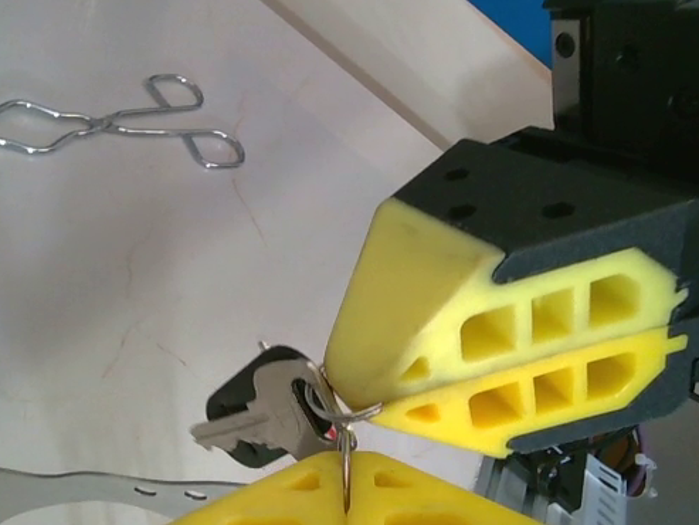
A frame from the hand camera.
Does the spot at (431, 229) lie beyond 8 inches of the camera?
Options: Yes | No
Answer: No
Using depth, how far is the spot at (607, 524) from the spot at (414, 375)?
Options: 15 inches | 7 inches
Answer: 15 inches
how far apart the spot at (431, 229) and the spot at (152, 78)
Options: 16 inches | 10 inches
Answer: 16 inches
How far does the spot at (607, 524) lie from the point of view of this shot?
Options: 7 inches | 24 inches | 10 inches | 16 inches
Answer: 16 inches
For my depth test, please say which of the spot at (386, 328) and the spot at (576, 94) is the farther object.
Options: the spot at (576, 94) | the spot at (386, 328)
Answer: the spot at (576, 94)
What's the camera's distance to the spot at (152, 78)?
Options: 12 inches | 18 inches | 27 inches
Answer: 18 inches
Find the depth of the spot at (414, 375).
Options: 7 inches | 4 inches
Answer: 4 inches
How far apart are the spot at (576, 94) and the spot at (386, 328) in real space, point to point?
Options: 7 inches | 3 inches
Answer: 3 inches
